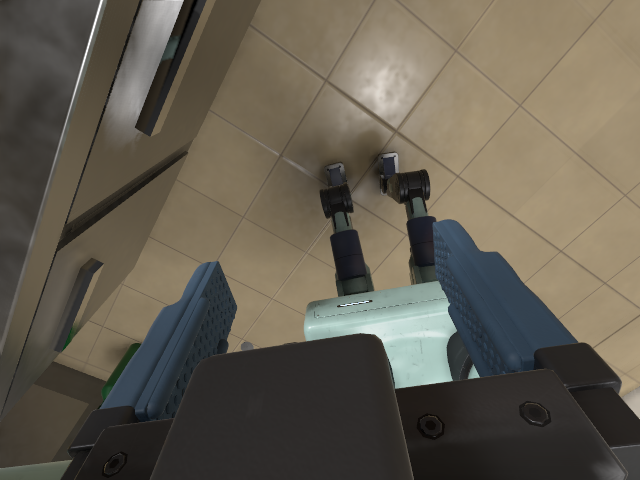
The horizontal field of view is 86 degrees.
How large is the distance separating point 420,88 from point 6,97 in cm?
111.7

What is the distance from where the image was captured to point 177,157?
1059 mm

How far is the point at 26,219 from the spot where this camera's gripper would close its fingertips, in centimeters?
40.2

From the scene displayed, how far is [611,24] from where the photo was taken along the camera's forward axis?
107.3 cm

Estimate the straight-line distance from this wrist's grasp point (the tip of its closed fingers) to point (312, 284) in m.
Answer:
1.406

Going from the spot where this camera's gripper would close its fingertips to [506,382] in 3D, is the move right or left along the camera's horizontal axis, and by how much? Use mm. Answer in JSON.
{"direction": "right", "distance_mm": 32}

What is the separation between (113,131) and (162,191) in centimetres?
58.2

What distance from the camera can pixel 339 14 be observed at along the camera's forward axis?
1063 mm

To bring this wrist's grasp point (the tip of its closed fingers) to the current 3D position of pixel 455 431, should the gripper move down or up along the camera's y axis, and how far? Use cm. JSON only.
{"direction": "down", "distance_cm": 2.1}

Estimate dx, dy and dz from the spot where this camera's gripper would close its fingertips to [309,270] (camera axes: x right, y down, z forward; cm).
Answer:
(-5.0, 12.1, 135.7)

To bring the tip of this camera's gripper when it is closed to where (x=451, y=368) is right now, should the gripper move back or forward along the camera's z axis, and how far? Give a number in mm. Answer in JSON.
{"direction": "forward", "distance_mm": 418}

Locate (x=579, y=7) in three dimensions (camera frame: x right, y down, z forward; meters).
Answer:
(0.792, -0.710, 1.052)

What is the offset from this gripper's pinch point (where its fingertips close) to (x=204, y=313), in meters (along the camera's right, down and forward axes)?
(-0.046, 0.015, -0.031)

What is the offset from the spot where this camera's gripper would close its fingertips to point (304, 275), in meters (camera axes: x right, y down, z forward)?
(-0.072, 0.145, 1.370)

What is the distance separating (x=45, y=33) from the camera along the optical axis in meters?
0.298

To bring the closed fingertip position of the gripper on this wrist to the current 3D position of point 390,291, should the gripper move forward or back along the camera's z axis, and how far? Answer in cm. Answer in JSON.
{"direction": "forward", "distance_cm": 49.5}

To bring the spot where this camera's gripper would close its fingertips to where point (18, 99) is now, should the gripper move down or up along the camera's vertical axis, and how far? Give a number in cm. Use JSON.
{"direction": "up", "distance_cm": 14.5}

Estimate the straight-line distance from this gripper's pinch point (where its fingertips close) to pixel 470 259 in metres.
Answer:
0.063

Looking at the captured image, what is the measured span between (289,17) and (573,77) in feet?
3.121

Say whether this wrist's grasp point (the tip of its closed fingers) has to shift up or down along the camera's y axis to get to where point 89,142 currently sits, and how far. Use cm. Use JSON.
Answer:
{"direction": "up", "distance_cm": 12.4}
